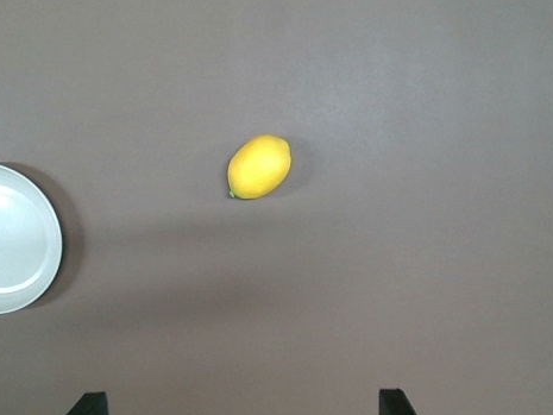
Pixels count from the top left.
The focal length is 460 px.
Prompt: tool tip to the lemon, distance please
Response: 38.6 cm

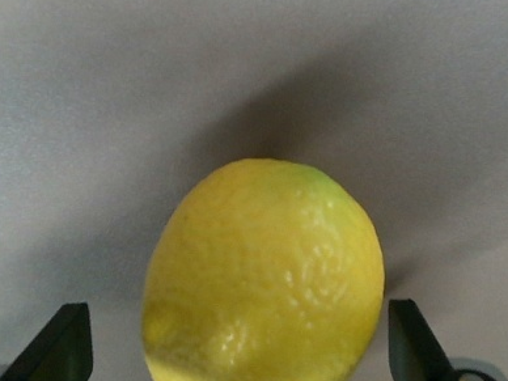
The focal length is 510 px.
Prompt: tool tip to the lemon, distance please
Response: 5.2 cm

